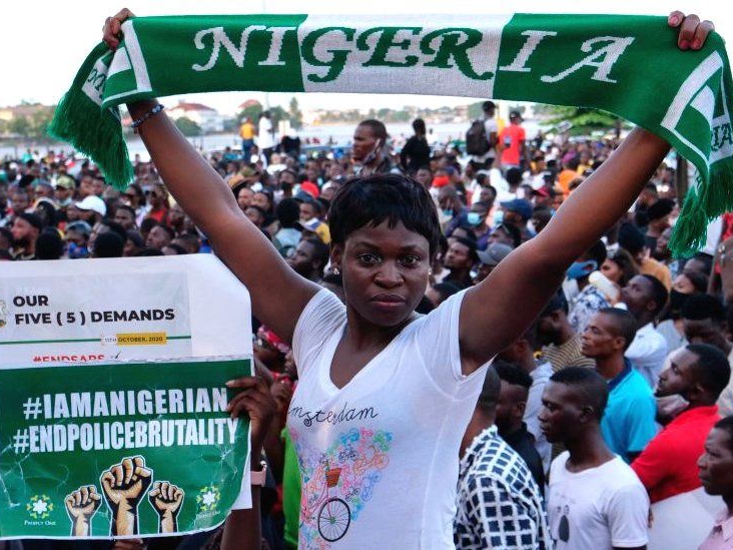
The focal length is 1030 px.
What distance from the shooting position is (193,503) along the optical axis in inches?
89.2

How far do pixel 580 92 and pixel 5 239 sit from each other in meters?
7.12

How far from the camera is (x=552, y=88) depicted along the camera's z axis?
226 centimetres

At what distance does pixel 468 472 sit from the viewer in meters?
3.22

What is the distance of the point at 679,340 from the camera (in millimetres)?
6415

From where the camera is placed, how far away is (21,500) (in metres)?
2.29

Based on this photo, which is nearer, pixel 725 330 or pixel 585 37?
pixel 585 37

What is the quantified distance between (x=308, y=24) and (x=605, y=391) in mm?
2185

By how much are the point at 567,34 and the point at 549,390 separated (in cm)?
207

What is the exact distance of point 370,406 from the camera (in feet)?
6.97

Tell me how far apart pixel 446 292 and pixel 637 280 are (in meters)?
1.42

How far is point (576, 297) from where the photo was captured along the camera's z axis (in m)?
7.27

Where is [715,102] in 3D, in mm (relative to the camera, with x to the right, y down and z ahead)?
(745, -368, 2195)

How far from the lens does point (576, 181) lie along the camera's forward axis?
12.9 m

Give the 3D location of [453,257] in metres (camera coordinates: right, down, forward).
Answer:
(0.63, -0.12, 7.49)

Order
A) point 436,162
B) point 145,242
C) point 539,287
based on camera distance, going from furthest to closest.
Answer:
1. point 436,162
2. point 145,242
3. point 539,287

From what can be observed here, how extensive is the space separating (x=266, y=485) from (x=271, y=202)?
7.88 m

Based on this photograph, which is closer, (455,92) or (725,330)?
(455,92)

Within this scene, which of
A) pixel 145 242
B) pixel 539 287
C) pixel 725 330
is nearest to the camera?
pixel 539 287

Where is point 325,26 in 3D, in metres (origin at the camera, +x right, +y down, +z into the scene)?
(-0.09, -0.57, 2.38)

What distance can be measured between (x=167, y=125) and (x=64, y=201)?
1316 centimetres

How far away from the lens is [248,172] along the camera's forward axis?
15.7m

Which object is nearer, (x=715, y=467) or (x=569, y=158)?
(x=715, y=467)
